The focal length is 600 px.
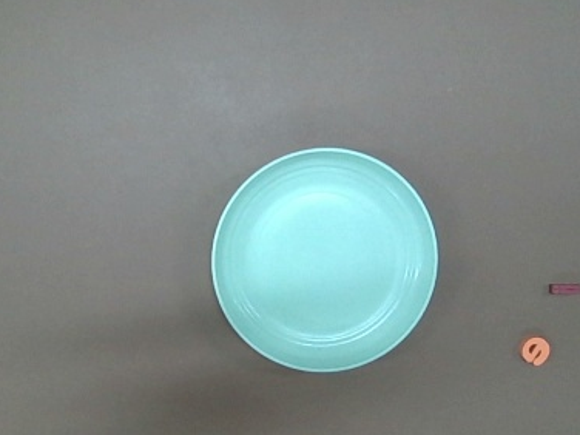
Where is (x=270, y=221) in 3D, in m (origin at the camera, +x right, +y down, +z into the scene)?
(-0.018, 0.004, 0.535)

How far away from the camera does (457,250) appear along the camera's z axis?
22.00 inches

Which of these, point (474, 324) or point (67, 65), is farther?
point (474, 324)

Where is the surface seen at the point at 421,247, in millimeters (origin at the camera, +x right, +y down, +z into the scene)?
(115, 27, 539)

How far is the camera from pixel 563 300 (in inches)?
22.48

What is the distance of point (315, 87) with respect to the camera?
538 mm

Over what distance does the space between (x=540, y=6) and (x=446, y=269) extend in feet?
0.81

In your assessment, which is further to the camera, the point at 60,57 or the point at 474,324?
the point at 474,324

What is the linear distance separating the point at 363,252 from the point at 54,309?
0.29 meters

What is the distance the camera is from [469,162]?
55.5cm

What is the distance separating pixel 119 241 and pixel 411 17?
32.6 cm

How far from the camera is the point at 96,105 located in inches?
20.51

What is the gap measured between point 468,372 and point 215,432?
244 mm

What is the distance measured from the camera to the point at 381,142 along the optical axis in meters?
0.55

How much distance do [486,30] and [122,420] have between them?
484 millimetres

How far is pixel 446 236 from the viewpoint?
1.828ft

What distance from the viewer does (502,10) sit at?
1.801 feet

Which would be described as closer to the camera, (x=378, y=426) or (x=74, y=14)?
(x=74, y=14)

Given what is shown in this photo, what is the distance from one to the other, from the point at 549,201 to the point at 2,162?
19.52 inches

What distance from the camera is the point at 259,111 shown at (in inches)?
21.05

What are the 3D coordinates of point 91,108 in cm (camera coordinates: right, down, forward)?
(-17.6, -9.6, 52.1)
